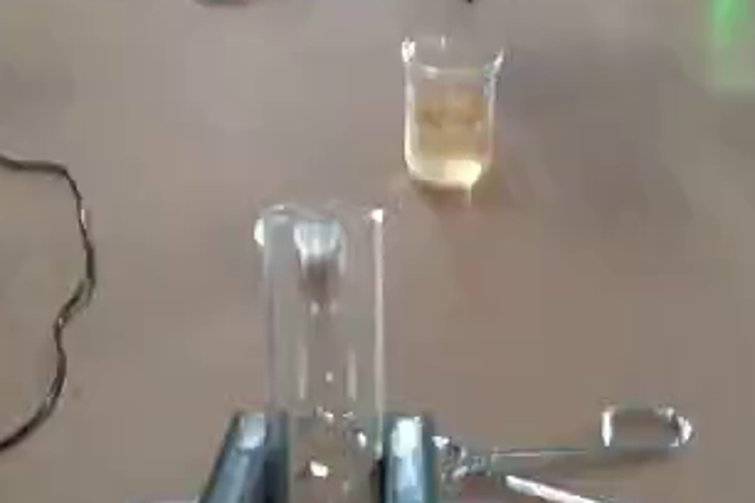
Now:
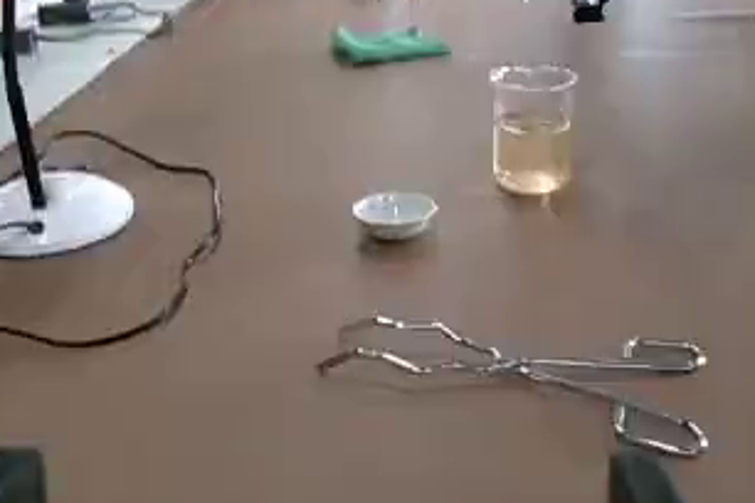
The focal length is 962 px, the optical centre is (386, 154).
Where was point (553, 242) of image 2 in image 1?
[484, 253]
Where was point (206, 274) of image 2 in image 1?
[84, 337]
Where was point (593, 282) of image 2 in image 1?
[542, 318]
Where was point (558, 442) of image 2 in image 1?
out of view
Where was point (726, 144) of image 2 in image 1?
[646, 104]
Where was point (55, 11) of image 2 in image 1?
out of view
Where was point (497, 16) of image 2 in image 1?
out of view
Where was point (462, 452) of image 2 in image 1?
out of view
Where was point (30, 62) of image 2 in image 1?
out of view
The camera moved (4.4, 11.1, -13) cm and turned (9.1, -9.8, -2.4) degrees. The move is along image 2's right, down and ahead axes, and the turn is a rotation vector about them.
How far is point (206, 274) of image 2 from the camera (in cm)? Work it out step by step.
Same point in image 1: (84, 337)
Lens distortion: small
Corrected for the turn = (84, 337) rotated by (-9.1, 9.8, 2.4) degrees = (238, 482)
Parallax in y = 482 − 274 = 208 px
Pixels from centre = 482 − 154 = 328 px
Depth = (focal length × move down − pixels from centre × move ahead) / parallax = (962 × 11.1 − 328 × (-13)) / 208 = (10678.2 − (-4264)) / 208 = 14942.2 / 208 = 71.8 cm
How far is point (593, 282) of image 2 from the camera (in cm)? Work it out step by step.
Same point in image 1: (542, 318)
Lens distortion: small
Corrected for the turn = (542, 318) rotated by (-9.1, 9.8, 2.4) degrees = (717, 503)
Parallax in y = 503 − 282 = 221 px
Pixels from centre = 503 − 154 = 349 px
Depth = (focal length × move down − pixels from centre × move ahead) / parallax = (962 × 11.1 − 349 × (-13)) / 221 = (10678.2 − (-4537)) / 221 = 15215.2 / 221 = 68.8 cm
